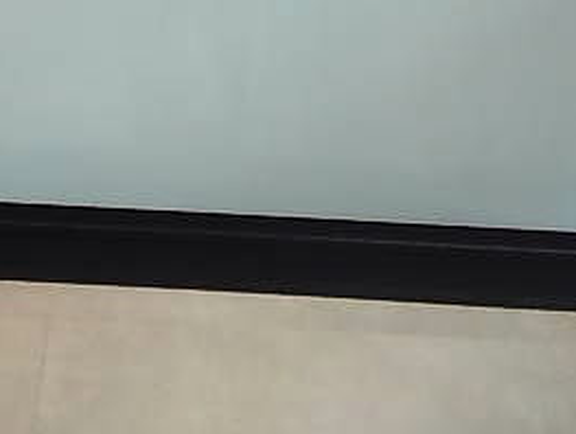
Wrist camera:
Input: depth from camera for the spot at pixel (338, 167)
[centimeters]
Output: approx. 70.2cm
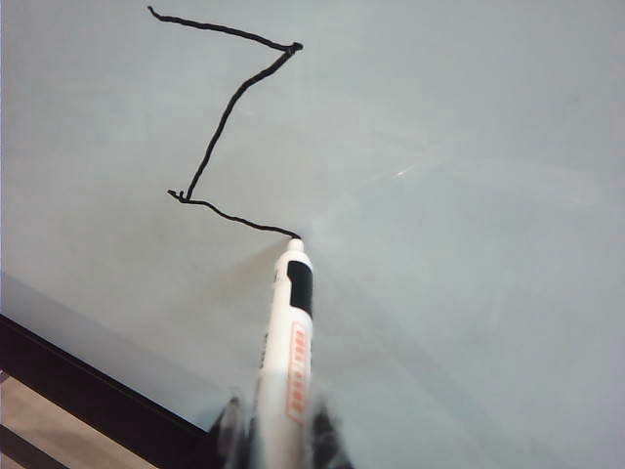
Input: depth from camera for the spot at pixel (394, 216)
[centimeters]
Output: approx. 16.5cm
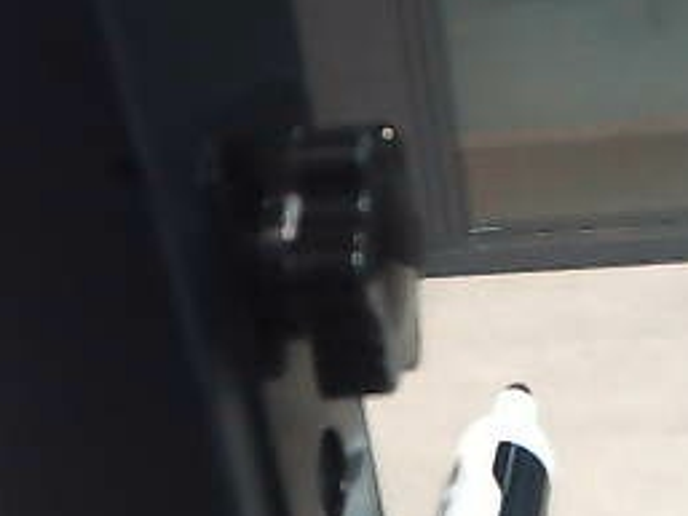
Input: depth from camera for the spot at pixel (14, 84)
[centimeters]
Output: approx. 8.1cm
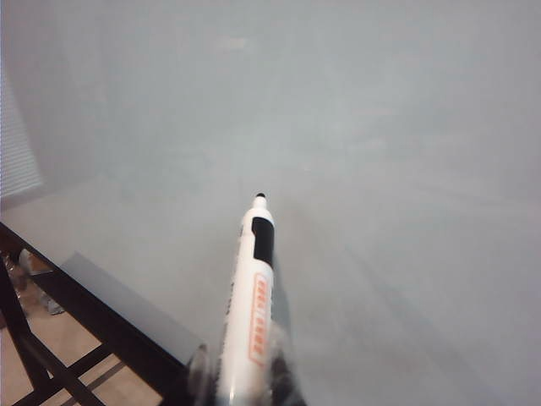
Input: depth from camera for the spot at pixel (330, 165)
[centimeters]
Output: approx. 20.2cm
